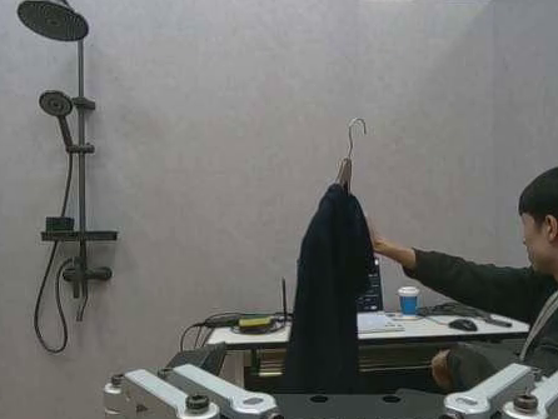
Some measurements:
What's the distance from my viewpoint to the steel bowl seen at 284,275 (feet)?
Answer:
The camera can't see the steel bowl from here.
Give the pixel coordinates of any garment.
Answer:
328,288
